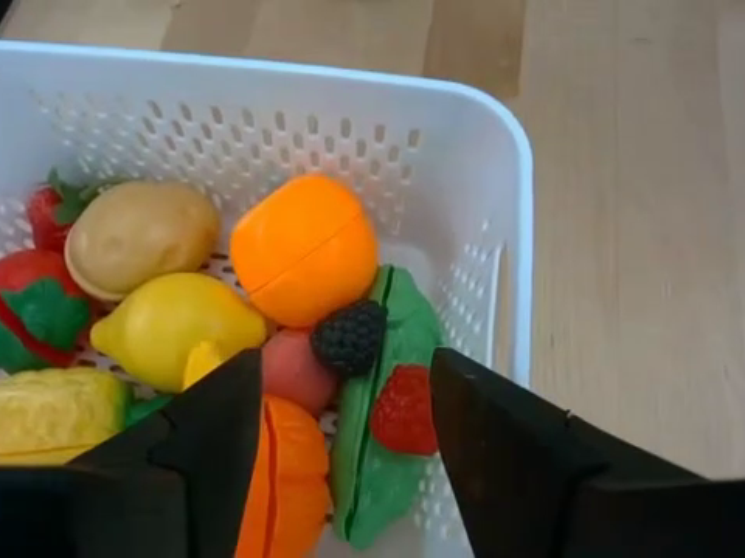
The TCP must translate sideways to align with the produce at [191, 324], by 47 millimetres left.
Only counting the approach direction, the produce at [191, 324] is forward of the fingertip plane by 53 millimetres.
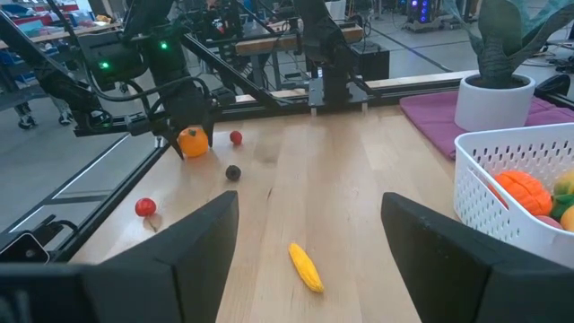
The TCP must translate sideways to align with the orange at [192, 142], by 177 millimetres left.
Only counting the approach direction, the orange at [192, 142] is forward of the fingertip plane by 396 millimetres.
